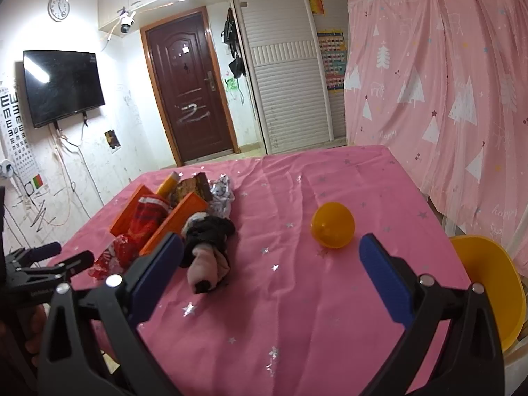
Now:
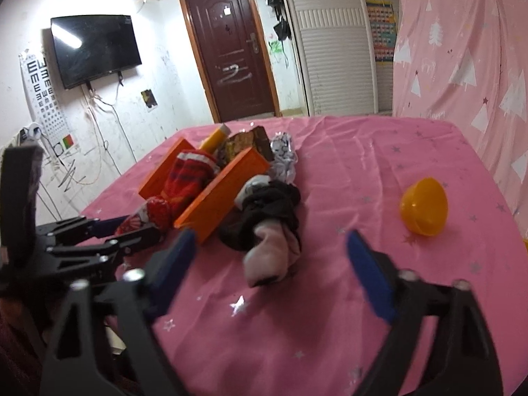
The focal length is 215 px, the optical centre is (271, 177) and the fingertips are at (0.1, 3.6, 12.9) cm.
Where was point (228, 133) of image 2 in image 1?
[178, 179]
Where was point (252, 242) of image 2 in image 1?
[192, 260]
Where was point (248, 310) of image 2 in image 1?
[195, 312]
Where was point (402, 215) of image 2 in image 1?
[313, 234]
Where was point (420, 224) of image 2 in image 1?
[325, 239]
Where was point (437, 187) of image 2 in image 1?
[343, 209]
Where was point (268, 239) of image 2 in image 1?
[199, 256]
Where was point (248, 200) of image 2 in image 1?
[189, 231]
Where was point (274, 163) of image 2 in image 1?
[212, 203]
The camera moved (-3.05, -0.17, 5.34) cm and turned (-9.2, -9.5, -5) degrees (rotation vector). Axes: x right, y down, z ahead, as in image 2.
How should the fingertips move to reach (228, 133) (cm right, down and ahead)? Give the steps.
Match in image 1: (178, 179)
Lens distortion: small
Without the rotation = (178, 179) rotated by (9.2, 9.5, 5) degrees = (219, 139)
Parallax in x = 219 - 228 = -9 px, too small to triangulate
Depth by eye ≈ 24.9 cm
Right of the camera ≈ -5.1 cm
Down from the camera ≈ -5.3 cm
From the fingertips = (right, down, depth) - fingertips = (-5.1, -5.3, 24.9) - (0.1, 3.6, 12.9) = (-5.2, -8.9, 12.0) cm
Between the fingers? no
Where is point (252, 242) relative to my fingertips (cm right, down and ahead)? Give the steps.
Match in image 1: (192, 260)
Lens distortion: too large to triangulate
Depth by eye ≈ 12.4 cm
Right of the camera ≈ -1.1 cm
Down from the camera ≈ 3.9 cm
From the fingertips = (right, down, depth) - fingertips = (-1.1, 3.9, 12.4) - (0.1, 3.6, 12.9) = (-1.2, 0.3, -0.5) cm
Between the fingers? yes
